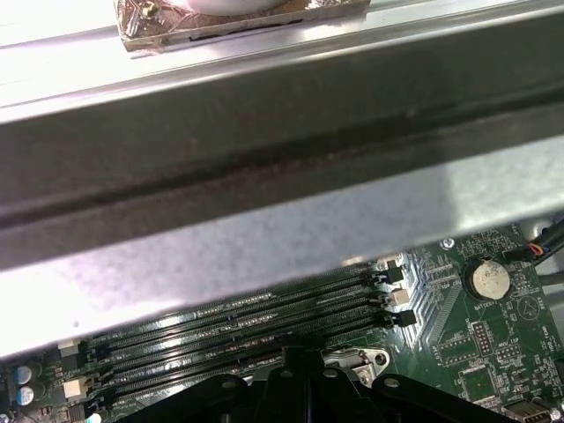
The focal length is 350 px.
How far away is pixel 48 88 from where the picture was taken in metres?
0.210

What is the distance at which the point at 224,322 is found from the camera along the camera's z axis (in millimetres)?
172

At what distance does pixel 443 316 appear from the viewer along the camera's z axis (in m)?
0.180

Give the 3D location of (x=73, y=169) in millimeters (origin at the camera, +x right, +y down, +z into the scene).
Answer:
(-17, -4, 29)

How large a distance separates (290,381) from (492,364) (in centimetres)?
13.6

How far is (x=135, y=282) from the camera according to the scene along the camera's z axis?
0.092 feet

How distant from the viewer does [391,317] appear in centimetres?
16.6

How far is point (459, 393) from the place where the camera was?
175mm

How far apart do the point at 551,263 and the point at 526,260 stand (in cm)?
3.4

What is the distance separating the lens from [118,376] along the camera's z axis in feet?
0.535

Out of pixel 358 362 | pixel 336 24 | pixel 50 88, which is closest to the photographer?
pixel 358 362

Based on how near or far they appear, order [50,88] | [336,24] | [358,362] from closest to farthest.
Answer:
[358,362] → [50,88] → [336,24]

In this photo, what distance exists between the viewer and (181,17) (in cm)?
21.6

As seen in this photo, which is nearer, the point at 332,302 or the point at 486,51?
the point at 486,51

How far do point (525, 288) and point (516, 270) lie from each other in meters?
0.011

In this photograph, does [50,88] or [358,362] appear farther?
[50,88]

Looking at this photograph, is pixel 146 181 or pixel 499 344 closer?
pixel 146 181

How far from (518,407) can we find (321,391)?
0.460ft

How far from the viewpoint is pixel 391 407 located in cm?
9.0

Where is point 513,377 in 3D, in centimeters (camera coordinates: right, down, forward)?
(11.9, 8.4, 17.8)

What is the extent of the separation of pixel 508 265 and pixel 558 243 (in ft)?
0.131

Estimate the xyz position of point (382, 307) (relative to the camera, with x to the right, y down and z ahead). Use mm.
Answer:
(49, 45, 170)

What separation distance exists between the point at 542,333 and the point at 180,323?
0.619ft
